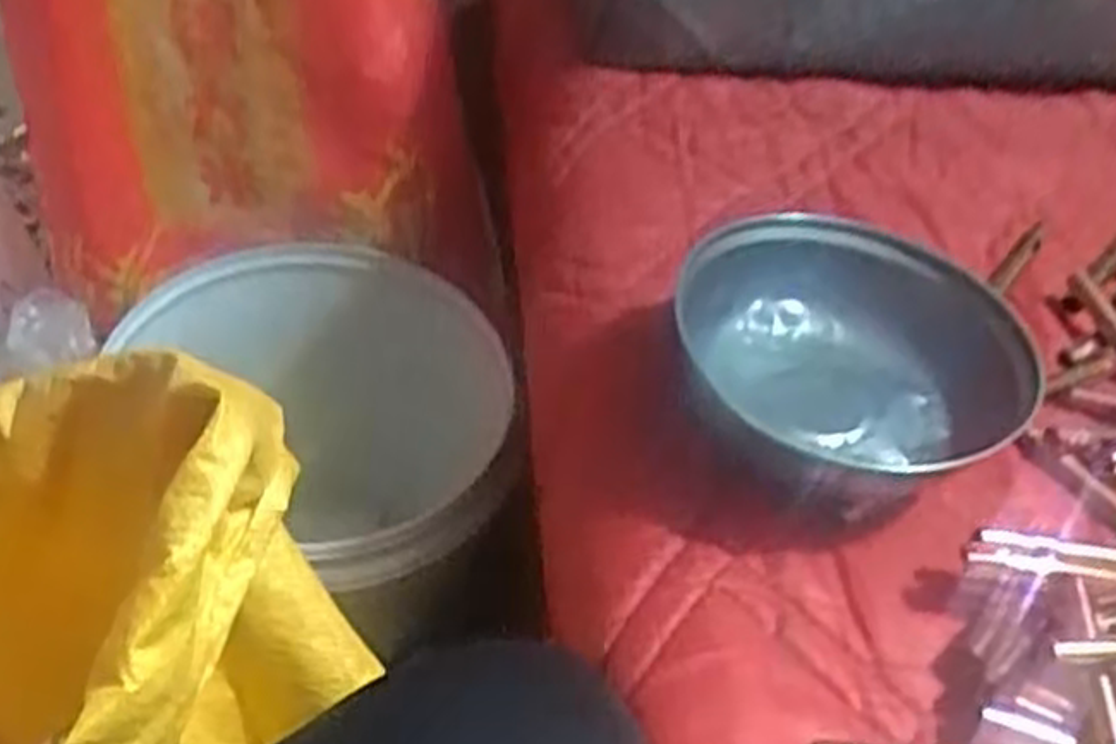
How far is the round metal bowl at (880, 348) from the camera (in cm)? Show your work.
Endpoints: (680, 367), (1041, 367)
Actual size ≈ 14.4 cm
Apparent size = 1041 - 680 = 361 px
Focal length ≈ 1190 px
Distance = focal length * actual size / apparent size = 1190 * 14.4 / 361 = 47.5 cm
